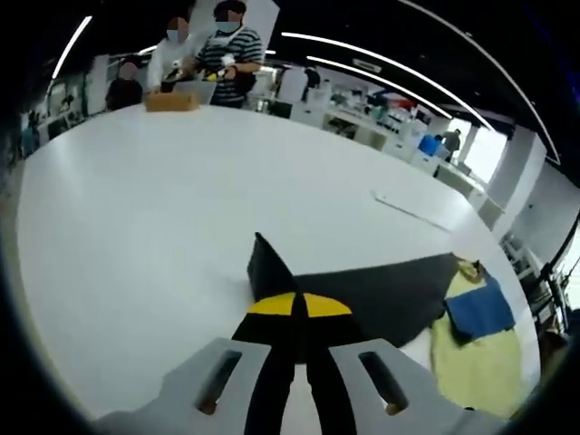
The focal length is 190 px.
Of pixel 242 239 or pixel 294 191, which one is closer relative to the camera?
pixel 242 239

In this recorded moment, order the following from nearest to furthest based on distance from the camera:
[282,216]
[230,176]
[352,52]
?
[282,216], [230,176], [352,52]

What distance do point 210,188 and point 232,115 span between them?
2.245 ft

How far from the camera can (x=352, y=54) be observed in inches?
163.34

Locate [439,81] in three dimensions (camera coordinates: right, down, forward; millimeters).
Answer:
(3645, -3431, 3061)

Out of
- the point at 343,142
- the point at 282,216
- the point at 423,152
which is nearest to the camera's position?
the point at 282,216

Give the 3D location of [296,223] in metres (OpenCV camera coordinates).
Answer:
(-0.003, 0.015, 0.293)

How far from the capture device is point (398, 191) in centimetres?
52.0

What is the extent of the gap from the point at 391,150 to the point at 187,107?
214.8 centimetres

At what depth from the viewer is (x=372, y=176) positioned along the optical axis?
559 millimetres

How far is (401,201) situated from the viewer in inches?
18.55

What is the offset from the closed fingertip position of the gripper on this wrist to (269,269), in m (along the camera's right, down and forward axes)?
(-0.020, -0.007, 0.019)

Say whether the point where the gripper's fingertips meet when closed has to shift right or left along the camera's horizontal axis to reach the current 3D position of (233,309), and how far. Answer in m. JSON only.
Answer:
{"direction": "left", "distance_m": 0.061}

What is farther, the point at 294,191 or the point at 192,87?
the point at 192,87

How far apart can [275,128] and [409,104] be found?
6.250m

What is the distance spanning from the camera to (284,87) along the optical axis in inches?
76.85

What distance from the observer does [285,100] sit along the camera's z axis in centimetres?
204.3

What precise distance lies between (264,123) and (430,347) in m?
0.898

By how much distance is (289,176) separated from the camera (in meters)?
0.413

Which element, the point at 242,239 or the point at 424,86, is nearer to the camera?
the point at 242,239

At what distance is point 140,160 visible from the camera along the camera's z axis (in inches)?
12.89

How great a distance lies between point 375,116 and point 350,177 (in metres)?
5.458

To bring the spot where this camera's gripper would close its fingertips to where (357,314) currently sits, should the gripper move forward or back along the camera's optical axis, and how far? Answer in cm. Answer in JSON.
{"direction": "forward", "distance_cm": 5.6}

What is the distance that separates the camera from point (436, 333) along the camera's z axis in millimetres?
168

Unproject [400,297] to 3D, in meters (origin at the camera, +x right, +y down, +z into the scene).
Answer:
(0.133, 0.110, 0.210)

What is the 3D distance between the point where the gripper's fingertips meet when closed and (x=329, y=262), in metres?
0.130

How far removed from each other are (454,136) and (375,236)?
477.8 cm
